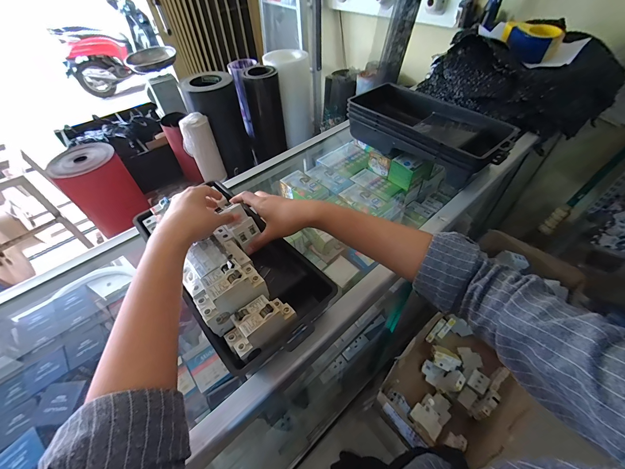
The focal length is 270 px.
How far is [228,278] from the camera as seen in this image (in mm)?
297

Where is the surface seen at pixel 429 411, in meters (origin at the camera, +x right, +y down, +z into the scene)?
(0.342, 0.516, 0.791)

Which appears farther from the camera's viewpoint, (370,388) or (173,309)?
(370,388)

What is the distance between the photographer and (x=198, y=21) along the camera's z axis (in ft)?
6.397

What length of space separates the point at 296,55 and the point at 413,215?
122.9 centimetres

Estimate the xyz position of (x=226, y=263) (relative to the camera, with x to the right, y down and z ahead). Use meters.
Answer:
(-0.099, 0.033, 0.311)

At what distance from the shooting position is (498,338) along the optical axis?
0.257m

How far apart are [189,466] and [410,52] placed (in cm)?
178.0

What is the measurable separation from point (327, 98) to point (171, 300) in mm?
1495

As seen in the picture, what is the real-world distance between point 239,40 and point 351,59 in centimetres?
107.8

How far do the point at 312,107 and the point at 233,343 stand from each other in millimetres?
1899

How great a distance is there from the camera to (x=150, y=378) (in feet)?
0.699

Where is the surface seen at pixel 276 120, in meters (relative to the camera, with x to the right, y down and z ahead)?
(-0.185, -0.590, 1.402)

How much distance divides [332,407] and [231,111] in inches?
55.04

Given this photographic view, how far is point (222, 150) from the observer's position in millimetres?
1317

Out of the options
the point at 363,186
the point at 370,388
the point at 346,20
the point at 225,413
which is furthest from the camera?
the point at 346,20

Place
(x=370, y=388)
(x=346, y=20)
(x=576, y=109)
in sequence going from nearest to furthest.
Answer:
(x=576, y=109), (x=370, y=388), (x=346, y=20)

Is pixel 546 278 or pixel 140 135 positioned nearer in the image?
pixel 546 278

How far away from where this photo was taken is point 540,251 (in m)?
0.913

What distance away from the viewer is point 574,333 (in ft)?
0.695

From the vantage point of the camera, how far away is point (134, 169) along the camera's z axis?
1.567m

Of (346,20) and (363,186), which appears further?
(346,20)

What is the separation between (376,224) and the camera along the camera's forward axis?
12.99 inches
